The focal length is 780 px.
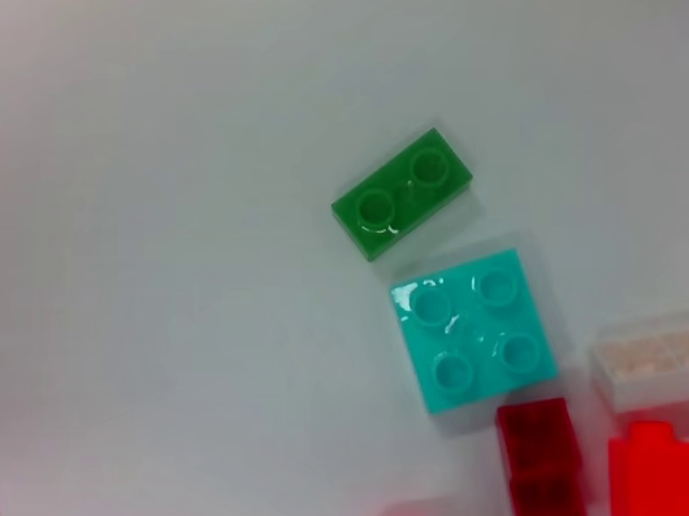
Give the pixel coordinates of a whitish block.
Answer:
[671, 360]

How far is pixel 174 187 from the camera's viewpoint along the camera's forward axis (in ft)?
0.647

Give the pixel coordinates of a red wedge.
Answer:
(681, 482)

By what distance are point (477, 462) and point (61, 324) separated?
106 mm

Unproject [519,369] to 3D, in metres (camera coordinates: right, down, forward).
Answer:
(0.039, 0.025, 0.177)

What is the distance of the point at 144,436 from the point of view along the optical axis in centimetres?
19.0

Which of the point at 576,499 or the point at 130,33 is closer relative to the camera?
the point at 576,499

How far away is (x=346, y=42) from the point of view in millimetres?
200

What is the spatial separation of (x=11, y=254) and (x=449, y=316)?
108 mm

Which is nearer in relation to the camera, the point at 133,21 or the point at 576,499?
the point at 576,499

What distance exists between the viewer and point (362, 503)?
0.609 feet

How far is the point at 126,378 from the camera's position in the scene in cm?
19.1

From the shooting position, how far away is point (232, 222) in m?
0.196

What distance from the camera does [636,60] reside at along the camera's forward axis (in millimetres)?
197

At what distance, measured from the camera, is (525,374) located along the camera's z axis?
0.180 metres

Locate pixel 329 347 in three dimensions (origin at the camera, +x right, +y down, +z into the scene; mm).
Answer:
(-4, 22, 191)

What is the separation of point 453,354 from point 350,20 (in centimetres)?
8.8

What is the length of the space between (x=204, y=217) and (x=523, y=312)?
81 millimetres
